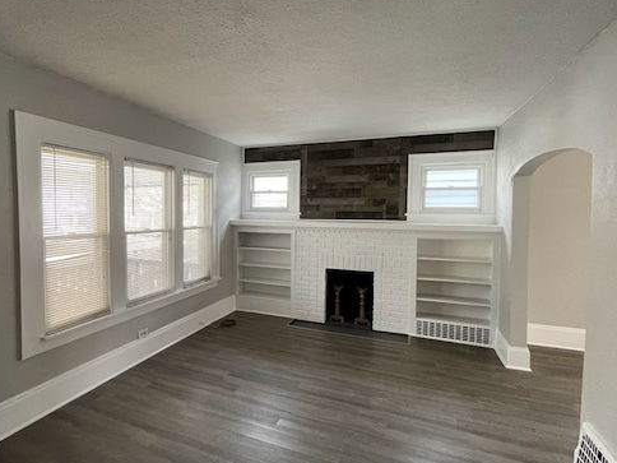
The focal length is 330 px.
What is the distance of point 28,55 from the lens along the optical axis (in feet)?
6.48

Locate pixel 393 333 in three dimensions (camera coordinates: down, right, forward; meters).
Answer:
(1.30, 1.04, 4.45)

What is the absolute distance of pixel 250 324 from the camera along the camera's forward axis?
453 cm

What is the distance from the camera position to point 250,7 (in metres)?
1.59

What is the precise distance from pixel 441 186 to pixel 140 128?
11.9ft

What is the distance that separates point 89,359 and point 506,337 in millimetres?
4004

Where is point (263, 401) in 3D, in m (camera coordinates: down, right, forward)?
(1.37, -0.38, 2.71)

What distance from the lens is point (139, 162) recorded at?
312 cm

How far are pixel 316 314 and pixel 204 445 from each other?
277 centimetres

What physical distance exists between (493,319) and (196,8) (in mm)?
4274

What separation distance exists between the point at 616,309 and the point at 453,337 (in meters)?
2.68

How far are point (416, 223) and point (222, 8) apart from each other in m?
3.54

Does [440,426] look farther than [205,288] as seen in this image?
No

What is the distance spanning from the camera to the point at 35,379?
7.38ft

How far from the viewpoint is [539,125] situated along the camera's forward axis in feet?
9.39

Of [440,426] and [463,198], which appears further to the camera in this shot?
[463,198]

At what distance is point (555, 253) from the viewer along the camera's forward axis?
4.21 m

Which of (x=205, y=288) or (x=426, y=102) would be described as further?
(x=205, y=288)

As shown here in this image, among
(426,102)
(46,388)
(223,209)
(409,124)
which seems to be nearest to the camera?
(46,388)

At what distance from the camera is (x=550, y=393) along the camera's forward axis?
315 cm

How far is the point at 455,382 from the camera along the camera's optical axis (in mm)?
3265

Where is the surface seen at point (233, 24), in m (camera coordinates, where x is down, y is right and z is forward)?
(-1.10, -0.41, 1.73)

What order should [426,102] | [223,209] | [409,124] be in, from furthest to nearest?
[223,209], [409,124], [426,102]
